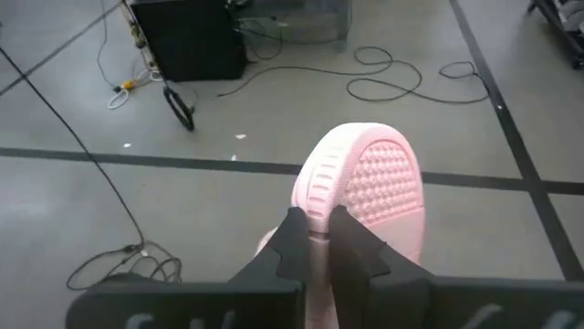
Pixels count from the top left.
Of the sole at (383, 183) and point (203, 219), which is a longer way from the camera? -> point (203, 219)
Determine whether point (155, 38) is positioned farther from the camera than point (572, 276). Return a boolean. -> true
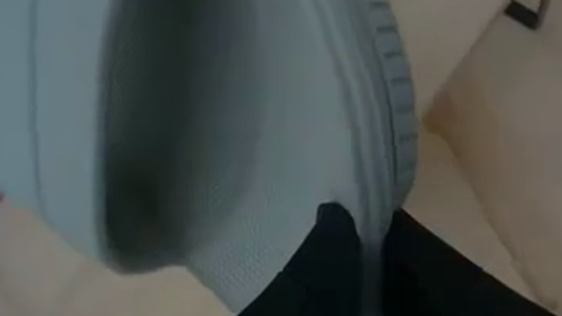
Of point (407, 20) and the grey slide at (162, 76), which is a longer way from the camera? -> point (407, 20)
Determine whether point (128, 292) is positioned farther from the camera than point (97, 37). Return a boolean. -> true
